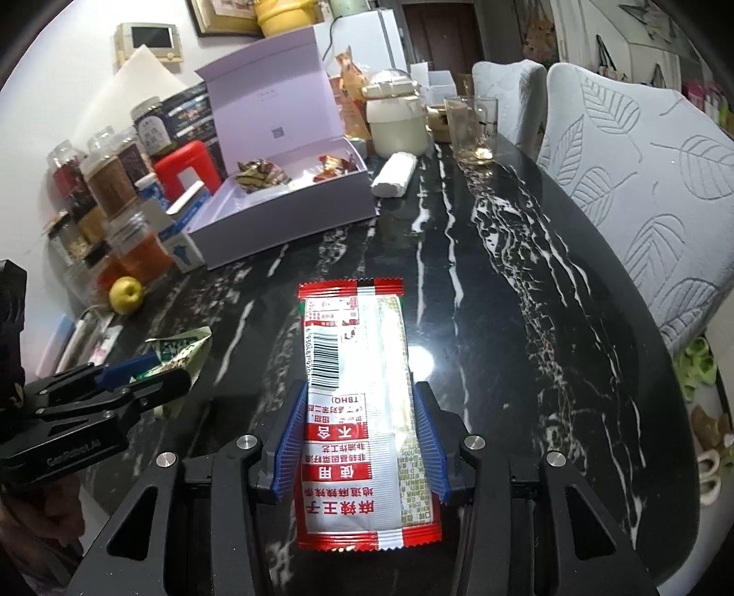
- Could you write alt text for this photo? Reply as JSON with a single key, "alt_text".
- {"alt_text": "A gripper with blue pads holds a red and white snack packet above a glossy black marbled table, with an open lilac box, jars and leaf-patterned chair covers behind."}
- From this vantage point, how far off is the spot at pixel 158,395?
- 127 millimetres
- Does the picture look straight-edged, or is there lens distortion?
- Noticeable wide-angle distortion
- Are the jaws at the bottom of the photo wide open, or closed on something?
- Closed on something
